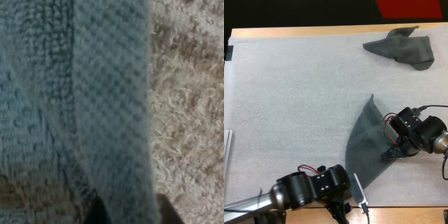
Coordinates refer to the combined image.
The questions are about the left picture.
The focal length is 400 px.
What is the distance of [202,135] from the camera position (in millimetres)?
180

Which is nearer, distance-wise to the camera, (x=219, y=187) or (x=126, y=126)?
(x=126, y=126)

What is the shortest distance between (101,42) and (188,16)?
0.066 metres

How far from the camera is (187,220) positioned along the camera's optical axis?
7.42 inches

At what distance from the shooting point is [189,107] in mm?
176

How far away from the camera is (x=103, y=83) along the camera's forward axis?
0.110 meters

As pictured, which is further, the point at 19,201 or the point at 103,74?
the point at 19,201

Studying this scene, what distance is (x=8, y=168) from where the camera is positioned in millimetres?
141

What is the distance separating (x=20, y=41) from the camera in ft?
0.423

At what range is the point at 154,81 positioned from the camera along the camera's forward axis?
0.565ft

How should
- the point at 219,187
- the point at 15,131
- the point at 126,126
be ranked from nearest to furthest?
the point at 126,126, the point at 15,131, the point at 219,187

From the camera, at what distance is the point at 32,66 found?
0.128 metres

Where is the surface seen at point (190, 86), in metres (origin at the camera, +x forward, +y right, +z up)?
(0.173, 0.034, 0.011)

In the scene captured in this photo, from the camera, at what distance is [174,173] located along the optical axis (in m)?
0.186

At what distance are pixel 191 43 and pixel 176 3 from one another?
0.018 metres

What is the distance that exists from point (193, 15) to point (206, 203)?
0.286ft

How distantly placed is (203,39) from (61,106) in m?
0.074

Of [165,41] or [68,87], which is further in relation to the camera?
[165,41]

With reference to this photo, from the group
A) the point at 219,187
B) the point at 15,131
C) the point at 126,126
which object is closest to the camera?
the point at 126,126

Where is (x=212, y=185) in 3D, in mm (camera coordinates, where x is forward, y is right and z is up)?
(187, 46, -34)

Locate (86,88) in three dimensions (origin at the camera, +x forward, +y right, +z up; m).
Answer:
(0.113, -0.007, 0.007)

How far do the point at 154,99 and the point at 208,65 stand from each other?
0.027 m

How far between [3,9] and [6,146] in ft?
0.152
